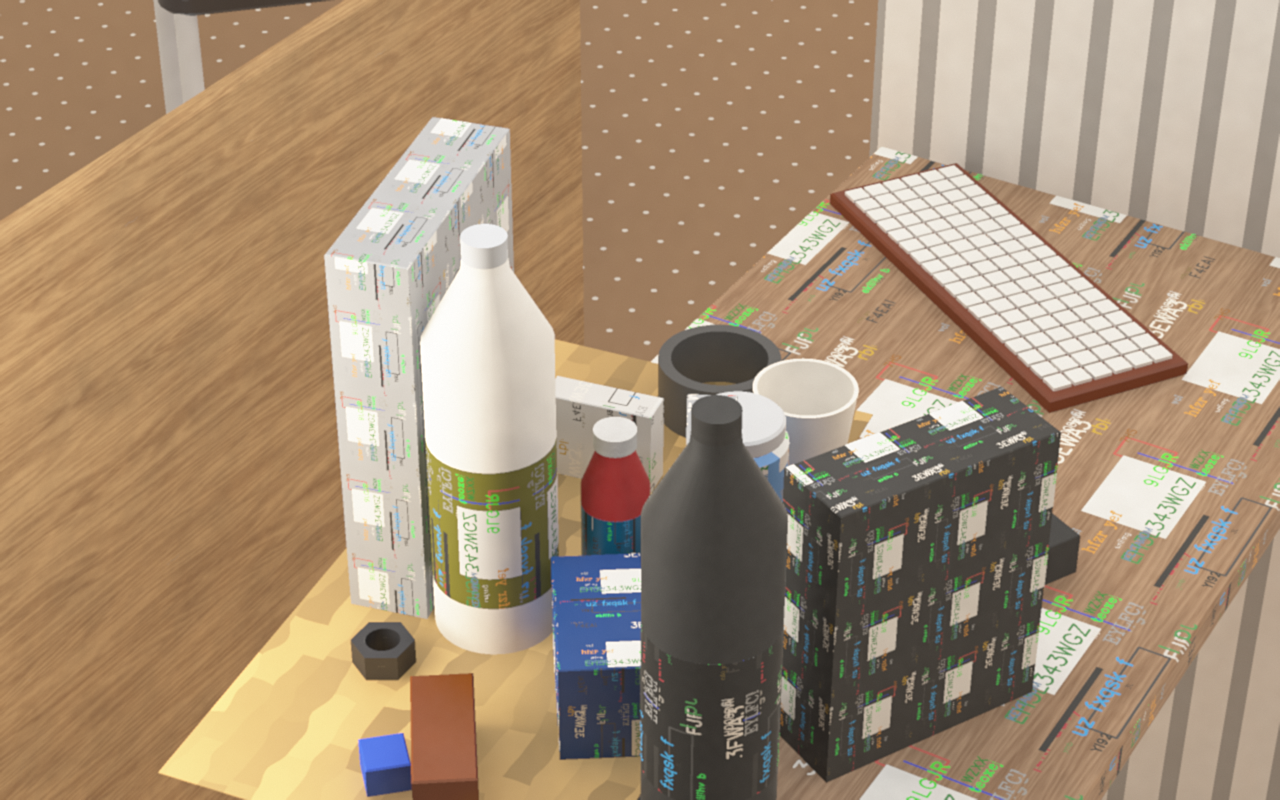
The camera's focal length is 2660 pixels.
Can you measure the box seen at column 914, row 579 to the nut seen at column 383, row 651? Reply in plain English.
Best guess: 1.2 feet.

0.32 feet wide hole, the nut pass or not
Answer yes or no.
Yes.

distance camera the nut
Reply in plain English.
Maybe 6.0 feet.

